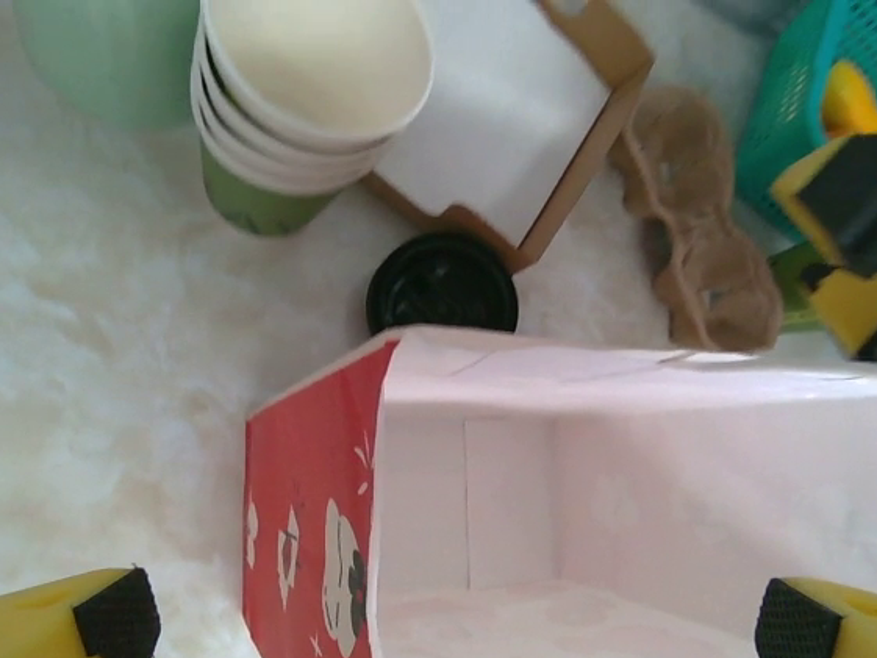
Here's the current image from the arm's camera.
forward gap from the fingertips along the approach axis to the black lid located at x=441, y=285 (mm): 301
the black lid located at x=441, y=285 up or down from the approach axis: down
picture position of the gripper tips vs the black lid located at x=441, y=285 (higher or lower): lower
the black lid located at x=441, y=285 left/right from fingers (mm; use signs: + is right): -10
